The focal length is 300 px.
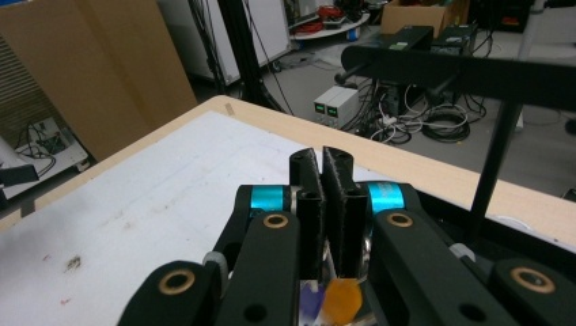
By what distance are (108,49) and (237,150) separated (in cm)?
149.8

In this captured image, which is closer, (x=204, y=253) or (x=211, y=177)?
(x=204, y=253)

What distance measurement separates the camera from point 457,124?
1473 mm

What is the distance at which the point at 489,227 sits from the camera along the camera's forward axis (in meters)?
0.277

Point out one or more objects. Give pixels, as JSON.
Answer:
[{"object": "purple tag", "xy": [311, 299]}]

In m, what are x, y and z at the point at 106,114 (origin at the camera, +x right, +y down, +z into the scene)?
(-1.026, -0.278, 1.667)

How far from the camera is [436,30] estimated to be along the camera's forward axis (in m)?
2.100

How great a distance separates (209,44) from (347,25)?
6.099 ft

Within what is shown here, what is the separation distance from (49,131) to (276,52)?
1.707 metres

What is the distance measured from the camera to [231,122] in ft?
1.899

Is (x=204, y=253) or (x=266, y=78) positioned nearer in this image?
(x=204, y=253)

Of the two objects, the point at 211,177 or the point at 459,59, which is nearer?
the point at 459,59

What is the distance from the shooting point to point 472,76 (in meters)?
0.182

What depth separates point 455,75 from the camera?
0.608 feet

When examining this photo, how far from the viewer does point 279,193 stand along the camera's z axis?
0.088m

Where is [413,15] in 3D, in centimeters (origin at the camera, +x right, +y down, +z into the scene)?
(95.2, -111.2, 220.0)

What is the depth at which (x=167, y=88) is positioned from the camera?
187.8 cm

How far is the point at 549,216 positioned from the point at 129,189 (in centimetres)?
56.2
